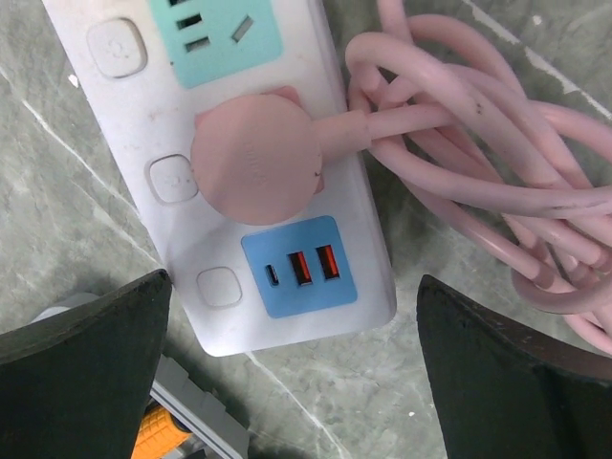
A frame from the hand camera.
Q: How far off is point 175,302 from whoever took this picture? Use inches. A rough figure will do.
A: Its depth is about 8 inches.
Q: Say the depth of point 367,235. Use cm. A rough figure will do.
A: About 14 centimetres from the camera.
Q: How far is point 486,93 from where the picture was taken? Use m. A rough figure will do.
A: The depth is 0.10 metres.
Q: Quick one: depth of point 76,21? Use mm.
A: It's roughly 122 millimetres from the lens.
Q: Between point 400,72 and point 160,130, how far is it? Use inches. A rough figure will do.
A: Approximately 3 inches.
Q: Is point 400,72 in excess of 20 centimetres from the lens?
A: no
